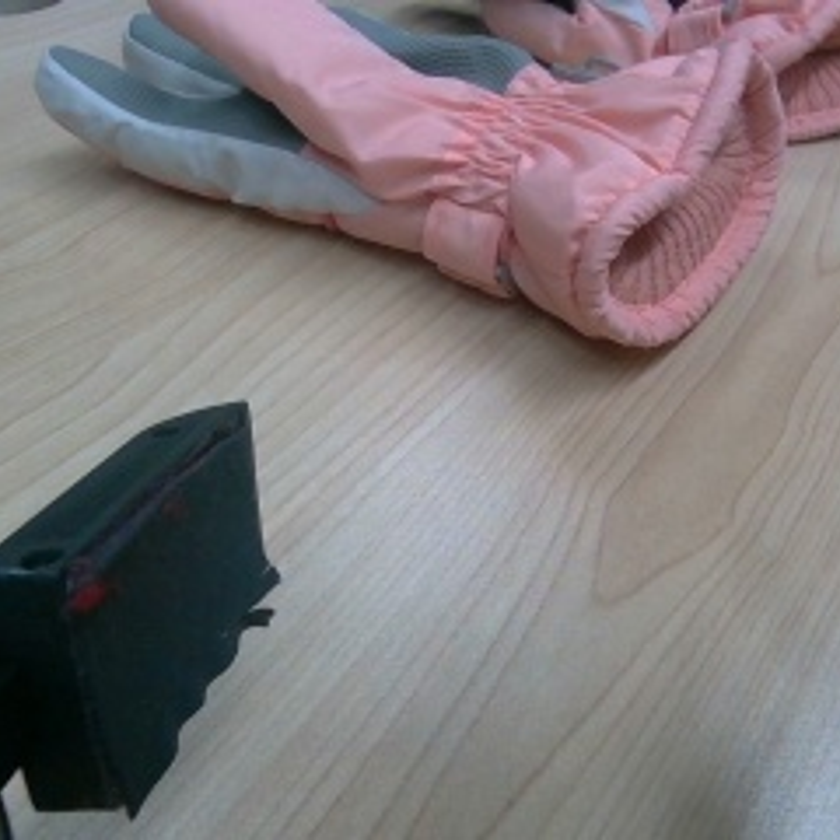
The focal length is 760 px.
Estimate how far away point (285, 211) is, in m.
0.216
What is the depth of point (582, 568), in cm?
14.3
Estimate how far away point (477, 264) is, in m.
0.186
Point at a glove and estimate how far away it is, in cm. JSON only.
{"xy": [579, 194], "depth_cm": 15.8}
